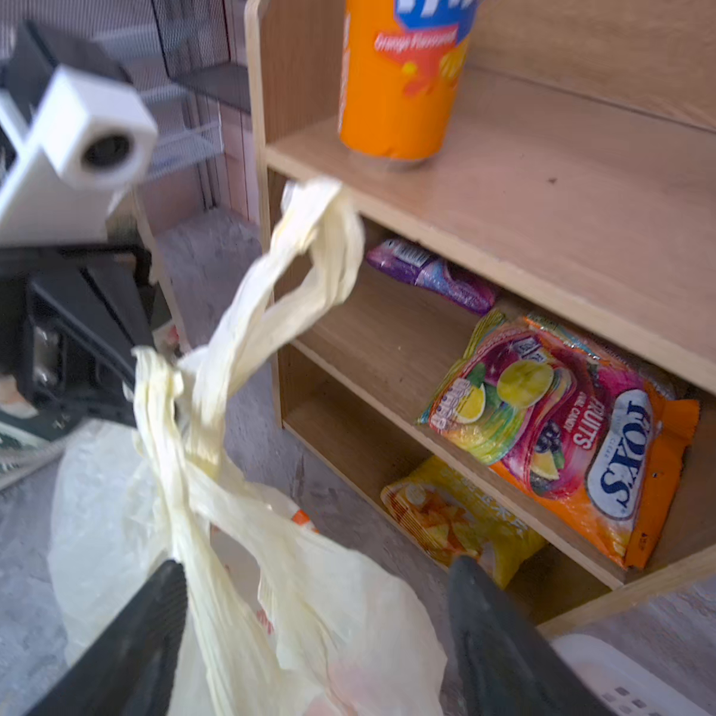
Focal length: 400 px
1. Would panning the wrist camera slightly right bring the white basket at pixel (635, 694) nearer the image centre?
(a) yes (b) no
a
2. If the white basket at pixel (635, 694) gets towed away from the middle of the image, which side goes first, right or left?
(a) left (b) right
b
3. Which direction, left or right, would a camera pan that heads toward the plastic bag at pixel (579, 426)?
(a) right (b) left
a
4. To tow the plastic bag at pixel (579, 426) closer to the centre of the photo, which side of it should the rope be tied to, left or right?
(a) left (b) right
a
